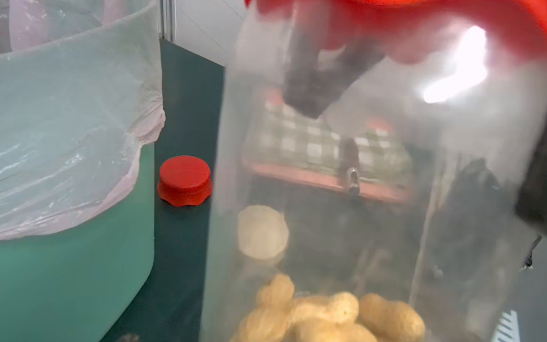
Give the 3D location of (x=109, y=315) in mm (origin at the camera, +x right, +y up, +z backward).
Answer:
(-140, -117, -290)

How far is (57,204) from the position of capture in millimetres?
161

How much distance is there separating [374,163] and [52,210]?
0.162m

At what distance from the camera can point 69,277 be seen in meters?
0.218

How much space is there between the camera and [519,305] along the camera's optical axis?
1.299 ft

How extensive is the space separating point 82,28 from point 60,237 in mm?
160

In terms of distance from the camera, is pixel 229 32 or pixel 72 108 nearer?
pixel 72 108

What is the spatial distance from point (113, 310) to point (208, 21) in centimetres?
66.9

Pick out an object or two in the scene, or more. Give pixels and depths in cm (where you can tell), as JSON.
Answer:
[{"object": "lidded jar", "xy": [341, 295]}, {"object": "loose red cap", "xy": [184, 180], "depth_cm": 42.7}]

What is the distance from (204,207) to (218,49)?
493 mm

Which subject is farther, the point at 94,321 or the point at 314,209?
the point at 94,321

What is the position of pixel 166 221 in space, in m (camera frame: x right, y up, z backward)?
(-0.131, -0.059, -0.415)

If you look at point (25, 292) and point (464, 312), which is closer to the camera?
point (464, 312)

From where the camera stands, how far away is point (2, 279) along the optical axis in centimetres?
17.6

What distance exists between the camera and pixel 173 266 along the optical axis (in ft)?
1.215

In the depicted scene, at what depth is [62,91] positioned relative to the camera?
152mm

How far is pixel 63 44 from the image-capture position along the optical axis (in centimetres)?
14.7

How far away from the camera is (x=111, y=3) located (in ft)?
0.794
